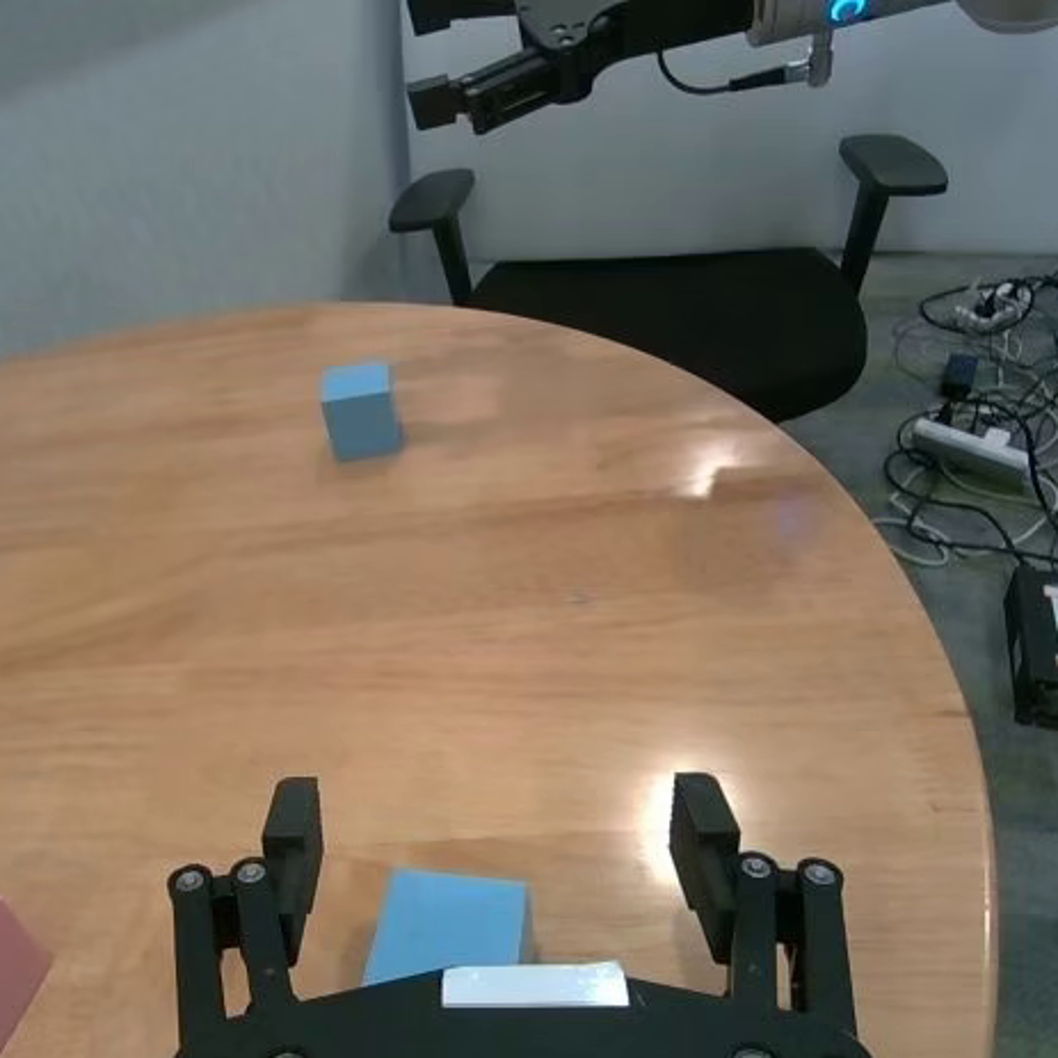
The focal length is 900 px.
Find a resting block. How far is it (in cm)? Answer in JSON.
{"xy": [442, 919], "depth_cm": 18.3}
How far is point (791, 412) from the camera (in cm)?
110.7
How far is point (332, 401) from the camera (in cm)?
37.6
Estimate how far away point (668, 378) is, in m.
0.413
